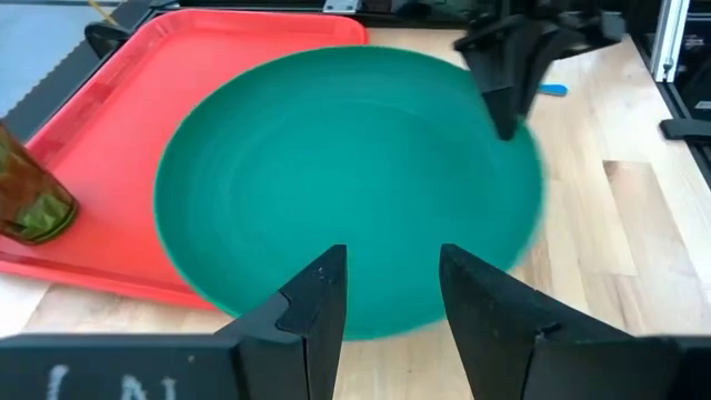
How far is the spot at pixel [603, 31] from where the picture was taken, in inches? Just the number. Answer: 10.4
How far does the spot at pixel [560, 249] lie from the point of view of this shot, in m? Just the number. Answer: 0.316
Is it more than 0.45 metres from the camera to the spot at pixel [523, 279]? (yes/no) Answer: no
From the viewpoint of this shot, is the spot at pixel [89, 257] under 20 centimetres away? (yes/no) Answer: no
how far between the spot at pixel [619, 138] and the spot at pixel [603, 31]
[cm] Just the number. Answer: 16.6
